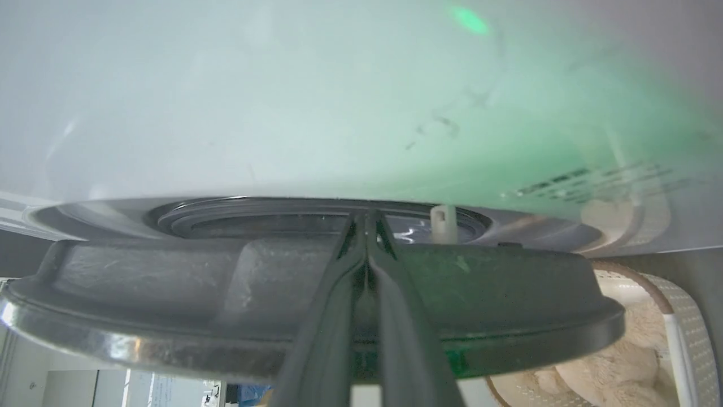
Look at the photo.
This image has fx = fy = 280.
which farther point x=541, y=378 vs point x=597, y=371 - point x=541, y=378
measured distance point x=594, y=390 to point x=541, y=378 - 8.6 cm
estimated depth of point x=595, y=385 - 36.0 cm
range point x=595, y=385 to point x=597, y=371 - 2.2 cm
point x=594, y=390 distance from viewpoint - 36.0 cm
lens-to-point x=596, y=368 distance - 35.8 cm
